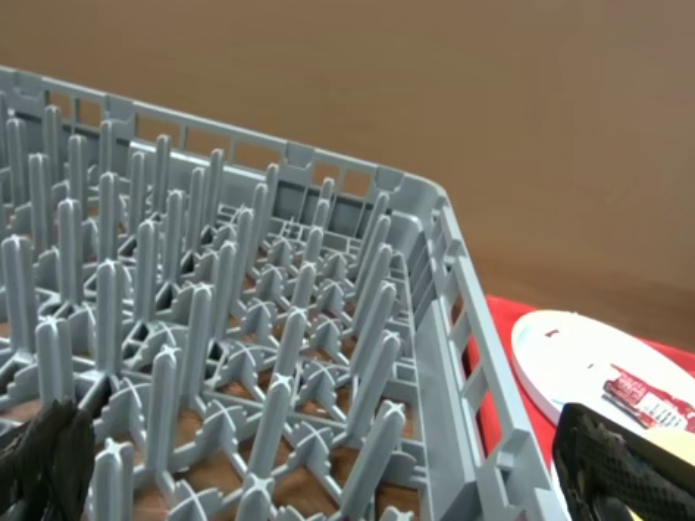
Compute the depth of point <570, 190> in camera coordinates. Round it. Roughly 62 cm.
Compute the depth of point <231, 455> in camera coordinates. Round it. Roughly 26 cm.
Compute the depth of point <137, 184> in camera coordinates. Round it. Roughly 40 cm.
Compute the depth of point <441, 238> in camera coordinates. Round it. Roughly 41 cm.
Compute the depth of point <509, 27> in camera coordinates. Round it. Roughly 53 cm.
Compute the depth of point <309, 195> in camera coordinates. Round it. Roughly 50 cm.
